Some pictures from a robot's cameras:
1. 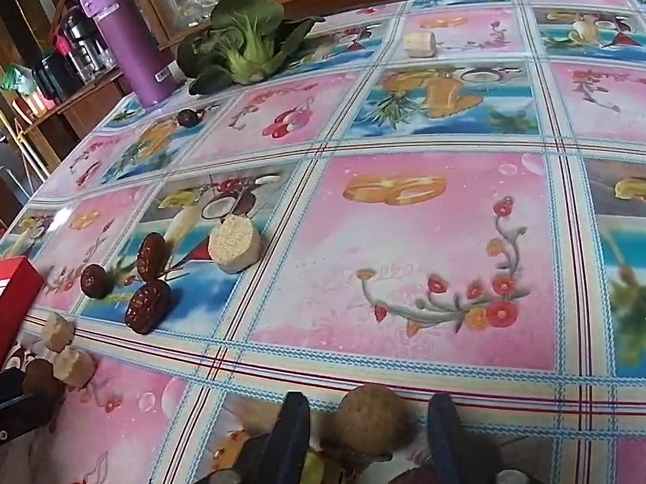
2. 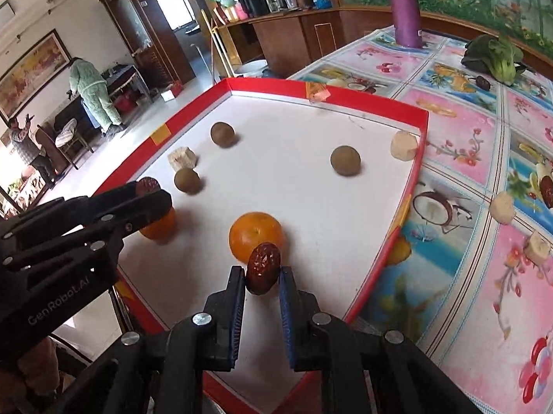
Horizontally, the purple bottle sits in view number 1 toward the left.
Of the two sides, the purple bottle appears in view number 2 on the right.
